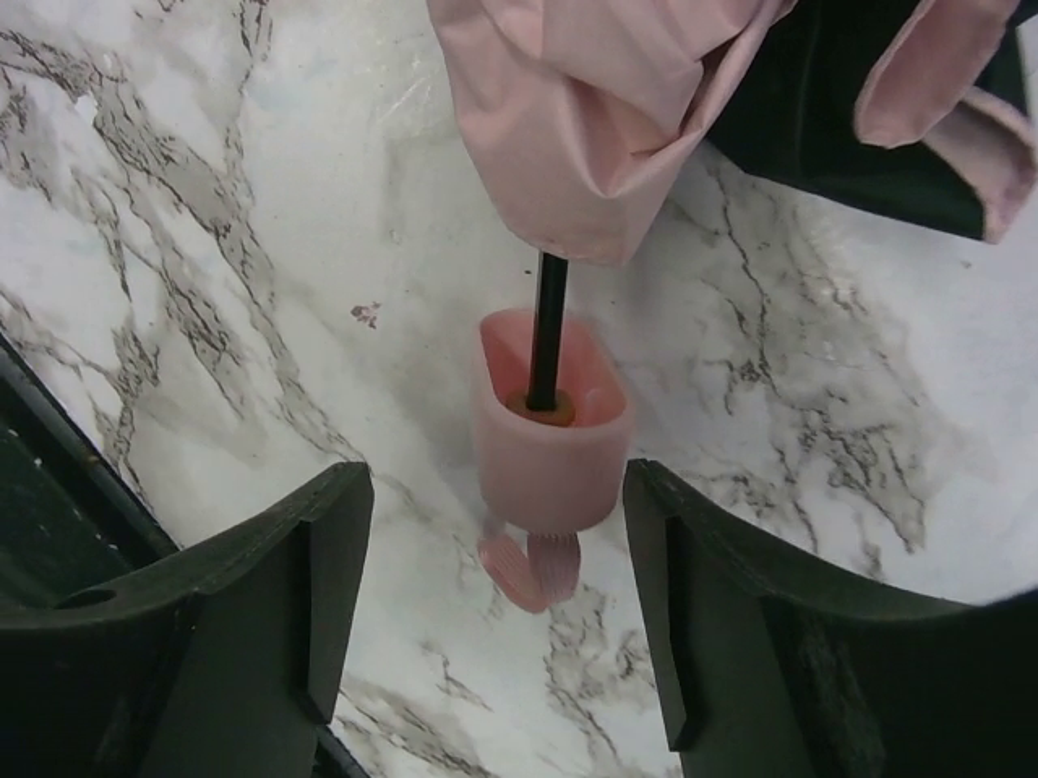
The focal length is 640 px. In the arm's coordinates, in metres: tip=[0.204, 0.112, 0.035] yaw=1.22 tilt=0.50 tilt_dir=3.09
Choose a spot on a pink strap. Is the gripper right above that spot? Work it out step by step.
Pink strap: pixel (536, 579)
Going straight down, the gripper lands at: (497, 476)
Gap right in the image ≈ 0.010 m
Gap up in the image ≈ -0.027 m
Image right, in the arm's axes = (cos(yaw), sin(yaw)) = (cos(1.22), sin(1.22)) = (0.344, 0.939)
Image up, in the arm's axes = (-sin(yaw), cos(yaw)) = (-0.939, 0.344)
Move = gap right × image right + gap up × image up = 0.010 × (0.344, 0.939) + (-0.027) × (-0.939, 0.344) = (0.029, 0.000) m
Target = tip + move = (0.204, 0.112) + (0.029, 0.000) = (0.233, 0.112) m
Distance to move = √(0.029² + 0.000²) = 0.029 m
Lined up (within 0.02 m)? 0.029 ≥ 0.02, so no
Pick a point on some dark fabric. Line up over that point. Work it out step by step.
Dark fabric: pixel (772, 114)
Going straight down, the gripper lands at: (497, 476)
Gap right in the image ≈ 0.052 m
Gap up in the image ≈ 0.078 m
Image right, in the arm's axes = (cos(yaw), sin(yaw)) = (cos(1.22), sin(1.22)) = (0.344, 0.939)
Image up, in the arm's axes = (-sin(yaw), cos(yaw)) = (-0.939, 0.344)
Move = gap right × image right + gap up × image up = 0.052 × (0.344, 0.939) + 0.078 × (-0.939, 0.344) = (-0.055, 0.076) m
Target = tip + move = (0.204, 0.112) + (-0.055, 0.076) = (0.149, 0.188) m
Distance to move = √((-0.055)² + 0.076²) = 0.094 m
Lined up to begin with (within 0.02 m)? 0.094 ≥ 0.02, so no
